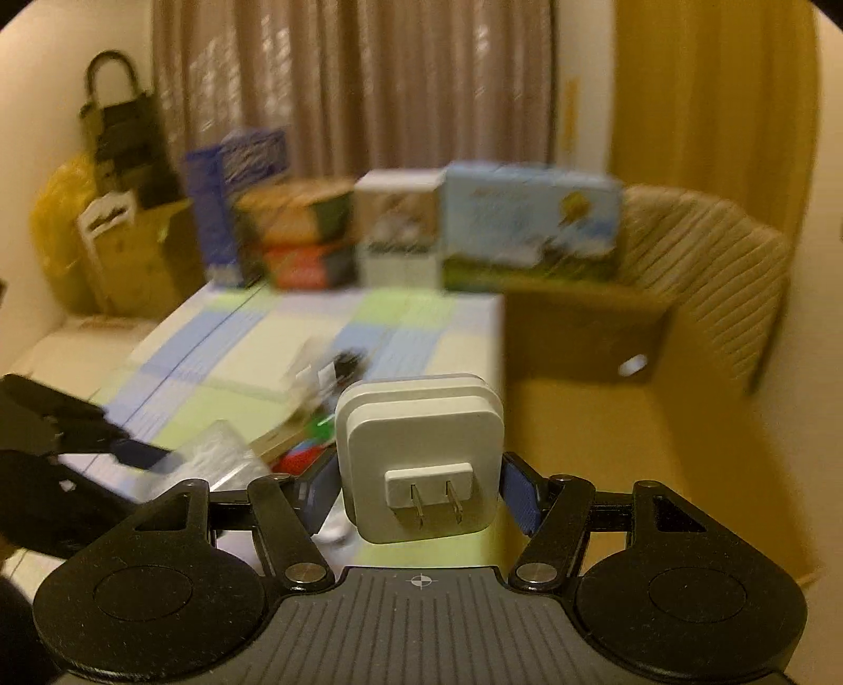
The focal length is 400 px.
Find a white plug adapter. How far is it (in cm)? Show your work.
Position in the image: (420, 446)
Endpoints: (340, 465), (501, 451)
Apparent size = √((501 - 340)² + (465 - 451)²) = 162 px
True size ≈ 5.0 cm
Distance from the camera = focal length × true size / apparent size = 400 × 5.0 / 162 = 12.3 cm
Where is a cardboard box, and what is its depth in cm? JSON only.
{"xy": [677, 424], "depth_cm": 35.8}
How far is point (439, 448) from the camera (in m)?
0.117
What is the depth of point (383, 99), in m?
1.285
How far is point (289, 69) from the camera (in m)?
1.237
